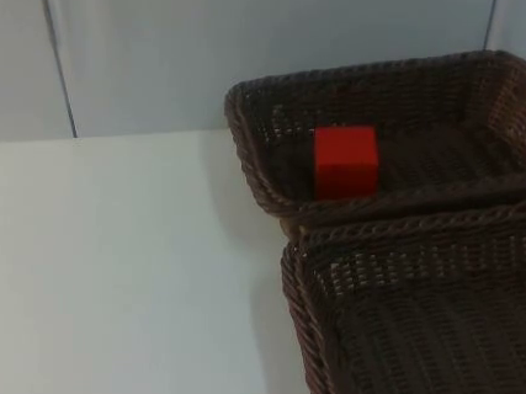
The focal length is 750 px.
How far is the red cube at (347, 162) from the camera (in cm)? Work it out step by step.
Actual size ~ 5.0 cm
Opposite edges: (315, 164), (377, 162)
Apparent size = sqrt((377 - 315)**2 + (164 - 162)**2) = 62 px
Depth = focal length * actual size / apparent size = 750 * 5.0 / 62 = 60.5 cm
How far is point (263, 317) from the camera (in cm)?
57.3
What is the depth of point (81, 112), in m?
0.720
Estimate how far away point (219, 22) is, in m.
0.675
